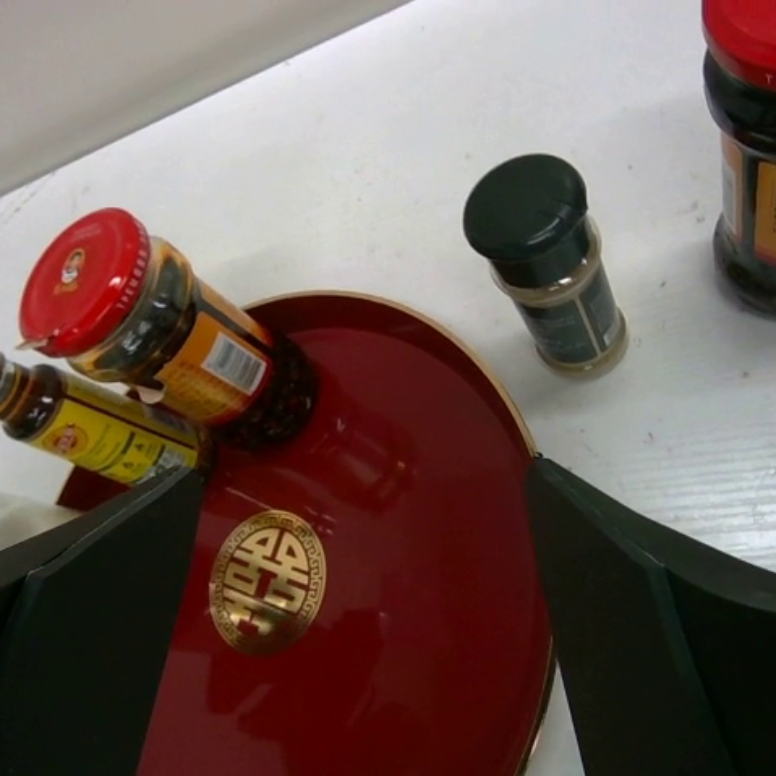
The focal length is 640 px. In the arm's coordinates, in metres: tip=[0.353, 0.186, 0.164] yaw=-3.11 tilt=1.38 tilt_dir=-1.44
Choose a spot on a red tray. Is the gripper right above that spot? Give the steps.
Red tray: pixel (363, 627)
Going straight down, the gripper lands at: (532, 583)
Gap right in the image ≈ -0.077 m
Gap up in the image ≈ -0.011 m
Image right, in the arm's axes = (cos(yaw), sin(yaw)) = (cos(-3.11), sin(-3.11)) = (-1.000, -0.032)
Image up, in the arm's axes = (-sin(yaw), cos(yaw)) = (0.032, -1.000)
Move = gap right × image right + gap up × image up = -0.077 × (-1.000, -0.032) + (-0.011) × (0.032, -1.000) = (0.077, 0.013) m
New position = tip + move = (0.353, 0.186) + (0.077, 0.013) = (0.430, 0.199) m
Distance to move = √(0.077² + 0.013²) = 0.078 m
Lined up (within 0.02 m)? 0.078 ≥ 0.02, so no
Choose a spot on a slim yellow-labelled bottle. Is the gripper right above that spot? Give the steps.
Slim yellow-labelled bottle: pixel (49, 409)
Going straight down, the gripper lands at: (532, 583)
Gap right in the image ≈ -0.174 m
Gap up in the image ≈ 0.074 m
Image right, in the arm's axes = (cos(yaw), sin(yaw)) = (cos(-3.11), sin(-3.11)) = (-1.000, -0.032)
Image up, in the arm's axes = (-sin(yaw), cos(yaw)) = (0.032, -1.000)
Move = gap right × image right + gap up × image up = -0.174 × (-1.000, -0.032) + 0.074 × (0.032, -1.000) = (0.176, -0.068) m
New position = tip + move = (0.353, 0.186) + (0.176, -0.068) = (0.529, 0.118) m
Distance to move = √(0.176² + (-0.068)²) = 0.189 m
Lined up (within 0.02 m)? 0.189 ≥ 0.02, so no
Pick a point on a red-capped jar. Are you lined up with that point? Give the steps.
Red-capped jar: pixel (114, 303)
Going straight down, the gripper lands at: (532, 583)
Gap right in the image ≈ -0.105 m
Gap up in the image ≈ 0.088 m
Image right, in the arm's axes = (cos(yaw), sin(yaw)) = (cos(-3.11), sin(-3.11)) = (-1.000, -0.032)
Image up, in the arm's axes = (-sin(yaw), cos(yaw)) = (0.032, -1.000)
Move = gap right × image right + gap up × image up = -0.105 × (-1.000, -0.032) + 0.088 × (0.032, -1.000) = (0.108, -0.085) m
New position = tip + move = (0.353, 0.186) + (0.108, -0.085) = (0.461, 0.101) m
Distance to move = √(0.108² + (-0.085)²) = 0.137 m
Lined up (within 0.02 m)? 0.137 ≥ 0.02, so no
